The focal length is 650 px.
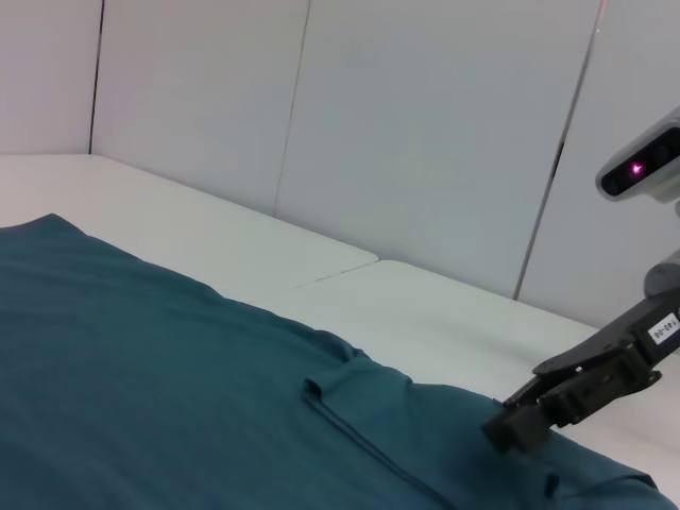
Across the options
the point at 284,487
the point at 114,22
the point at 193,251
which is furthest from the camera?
the point at 114,22

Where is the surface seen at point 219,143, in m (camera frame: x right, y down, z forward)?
(-0.180, -0.184, 1.026)

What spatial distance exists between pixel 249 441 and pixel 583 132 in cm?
57.7

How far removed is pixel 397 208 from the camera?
2.963 feet

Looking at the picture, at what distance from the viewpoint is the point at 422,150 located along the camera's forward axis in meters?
0.873

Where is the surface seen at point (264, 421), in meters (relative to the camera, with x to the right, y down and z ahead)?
(-0.045, 0.107, 0.428)

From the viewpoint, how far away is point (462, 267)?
87.2 cm

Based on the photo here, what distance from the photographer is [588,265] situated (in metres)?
0.802

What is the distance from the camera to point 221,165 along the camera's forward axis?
3.384 ft

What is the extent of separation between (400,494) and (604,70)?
1.917 feet

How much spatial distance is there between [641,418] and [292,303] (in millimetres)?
332

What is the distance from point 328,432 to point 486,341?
0.285m

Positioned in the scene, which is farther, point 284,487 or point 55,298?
point 55,298

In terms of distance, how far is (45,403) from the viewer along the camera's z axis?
399 mm

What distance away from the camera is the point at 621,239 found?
780 millimetres

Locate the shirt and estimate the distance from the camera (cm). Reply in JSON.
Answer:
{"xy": [160, 394], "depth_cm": 43.5}

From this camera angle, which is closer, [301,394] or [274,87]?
[301,394]

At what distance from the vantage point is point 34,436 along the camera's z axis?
0.366 m
